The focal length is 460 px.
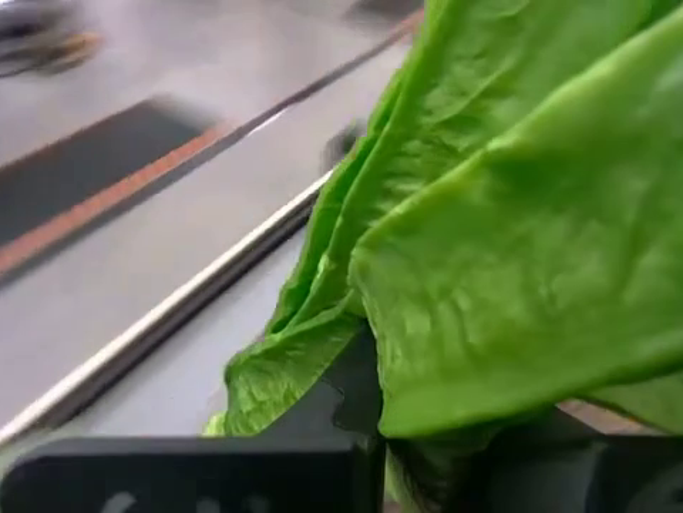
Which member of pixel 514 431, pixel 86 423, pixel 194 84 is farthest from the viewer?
pixel 194 84

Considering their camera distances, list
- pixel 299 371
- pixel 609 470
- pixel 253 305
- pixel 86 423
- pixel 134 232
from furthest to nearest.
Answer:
pixel 134 232, pixel 253 305, pixel 86 423, pixel 299 371, pixel 609 470

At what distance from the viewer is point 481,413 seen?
62 millimetres

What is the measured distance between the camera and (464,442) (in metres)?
0.063

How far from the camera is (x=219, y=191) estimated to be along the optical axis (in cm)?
186.6

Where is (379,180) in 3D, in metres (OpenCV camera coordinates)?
(0.008, -0.016, 0.096)

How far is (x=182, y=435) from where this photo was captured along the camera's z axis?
15.68 inches

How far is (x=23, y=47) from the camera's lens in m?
2.479

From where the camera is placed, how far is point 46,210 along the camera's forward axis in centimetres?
170.9

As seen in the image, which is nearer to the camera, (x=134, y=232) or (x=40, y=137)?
(x=134, y=232)

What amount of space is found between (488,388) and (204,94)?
251.2 cm

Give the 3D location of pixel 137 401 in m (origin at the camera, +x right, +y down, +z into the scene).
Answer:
(-0.182, 0.129, 0.416)

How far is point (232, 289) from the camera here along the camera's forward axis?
1.672ft

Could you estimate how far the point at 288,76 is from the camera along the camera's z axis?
2.524m

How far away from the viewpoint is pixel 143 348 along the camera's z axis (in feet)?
1.457

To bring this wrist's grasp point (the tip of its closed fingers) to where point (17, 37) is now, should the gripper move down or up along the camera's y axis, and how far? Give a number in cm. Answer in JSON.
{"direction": "up", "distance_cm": 116.4}

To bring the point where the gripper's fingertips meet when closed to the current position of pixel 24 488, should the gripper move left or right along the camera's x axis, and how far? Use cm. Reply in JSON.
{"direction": "left", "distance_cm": 4.0}

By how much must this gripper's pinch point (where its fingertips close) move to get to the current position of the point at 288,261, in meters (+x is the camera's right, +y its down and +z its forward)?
(-0.076, -0.014, 0.434)

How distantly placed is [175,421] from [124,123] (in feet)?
6.719

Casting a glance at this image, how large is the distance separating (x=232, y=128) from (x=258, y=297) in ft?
5.935

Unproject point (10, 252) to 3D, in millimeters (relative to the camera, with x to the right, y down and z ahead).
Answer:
(-1101, -12, 1566)

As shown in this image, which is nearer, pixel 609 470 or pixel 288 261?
pixel 609 470

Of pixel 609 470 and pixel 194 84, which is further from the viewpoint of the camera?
pixel 194 84

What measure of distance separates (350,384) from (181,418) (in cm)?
38.5

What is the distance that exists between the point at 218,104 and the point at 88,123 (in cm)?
57.8

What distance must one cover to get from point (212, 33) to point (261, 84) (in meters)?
0.674

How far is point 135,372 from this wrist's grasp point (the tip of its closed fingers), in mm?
396
